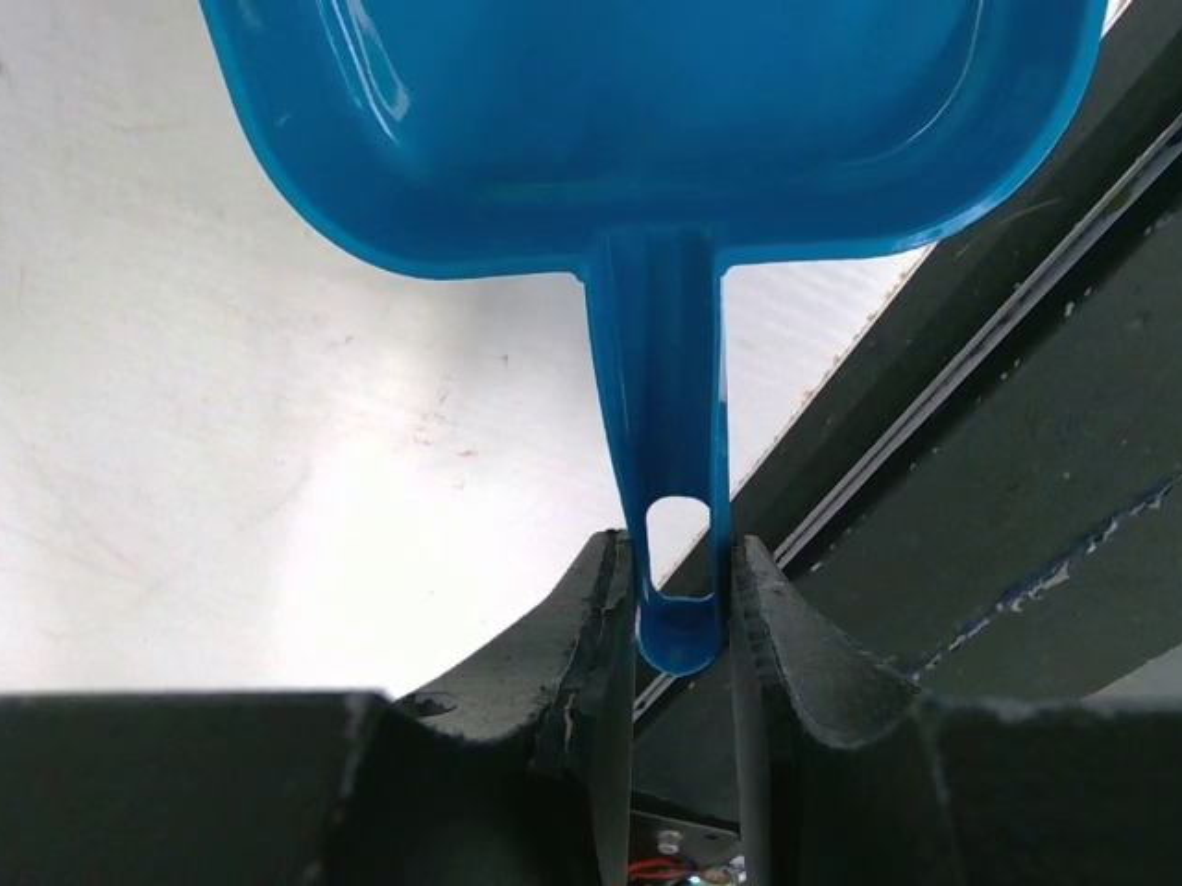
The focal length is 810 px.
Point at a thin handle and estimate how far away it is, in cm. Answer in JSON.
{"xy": [654, 309], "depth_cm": 12.4}
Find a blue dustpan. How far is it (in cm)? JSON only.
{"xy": [634, 143], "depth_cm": 13.7}
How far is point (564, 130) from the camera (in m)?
0.137
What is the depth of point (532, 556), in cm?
24.1
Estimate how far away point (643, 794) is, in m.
0.371
